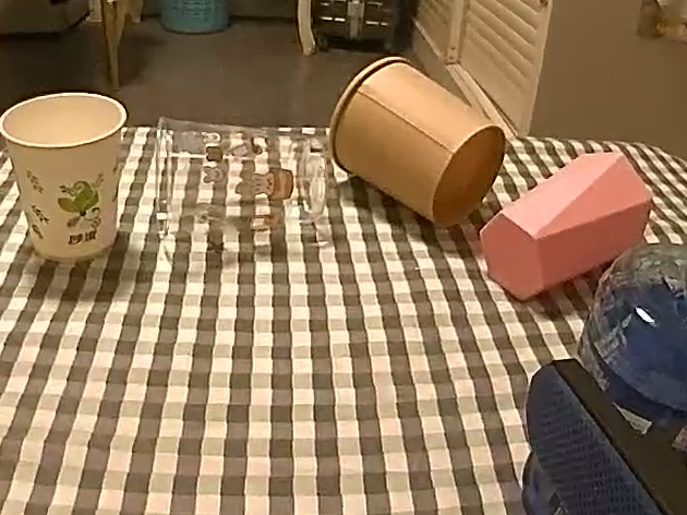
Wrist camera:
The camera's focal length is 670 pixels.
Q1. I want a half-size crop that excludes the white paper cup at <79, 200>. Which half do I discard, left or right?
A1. left

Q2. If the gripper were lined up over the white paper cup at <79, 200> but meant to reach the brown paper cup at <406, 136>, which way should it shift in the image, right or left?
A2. right

